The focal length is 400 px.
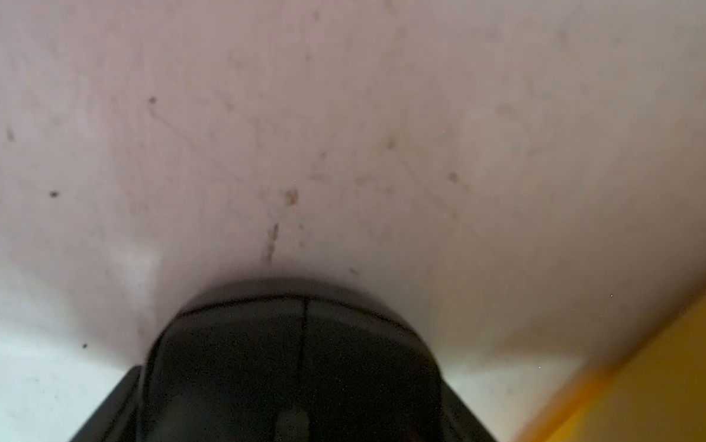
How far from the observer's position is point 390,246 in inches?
2.98

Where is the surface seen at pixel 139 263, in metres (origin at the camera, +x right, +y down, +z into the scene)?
(-0.042, 0.008, 0.072)

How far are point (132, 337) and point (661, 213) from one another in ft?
0.342

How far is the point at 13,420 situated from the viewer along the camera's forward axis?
0.355 feet

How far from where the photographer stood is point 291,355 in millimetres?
74

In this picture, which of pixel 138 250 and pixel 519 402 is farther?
pixel 519 402

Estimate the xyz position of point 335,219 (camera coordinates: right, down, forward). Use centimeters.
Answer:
(-0.3, -0.1, 7.0)

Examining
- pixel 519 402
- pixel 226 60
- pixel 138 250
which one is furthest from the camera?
pixel 519 402

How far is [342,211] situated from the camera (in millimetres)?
69

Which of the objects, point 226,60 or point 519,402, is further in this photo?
point 519,402

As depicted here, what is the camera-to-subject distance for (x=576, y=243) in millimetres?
79

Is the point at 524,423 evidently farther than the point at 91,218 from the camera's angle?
Yes

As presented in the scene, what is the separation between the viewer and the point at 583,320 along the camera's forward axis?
0.310 feet

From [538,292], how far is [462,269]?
0.017 m

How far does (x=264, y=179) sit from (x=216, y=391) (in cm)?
3.7

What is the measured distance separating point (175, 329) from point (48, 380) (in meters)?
0.054

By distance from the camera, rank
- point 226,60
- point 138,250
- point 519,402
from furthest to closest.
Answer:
point 519,402, point 138,250, point 226,60

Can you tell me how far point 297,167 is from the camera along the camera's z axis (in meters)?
0.062

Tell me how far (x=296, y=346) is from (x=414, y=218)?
30 mm

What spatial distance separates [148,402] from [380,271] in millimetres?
50

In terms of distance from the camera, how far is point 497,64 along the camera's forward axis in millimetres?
55

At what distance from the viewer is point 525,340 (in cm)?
9.8

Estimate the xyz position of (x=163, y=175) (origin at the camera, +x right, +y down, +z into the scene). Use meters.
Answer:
(-0.031, -0.007, 0.060)
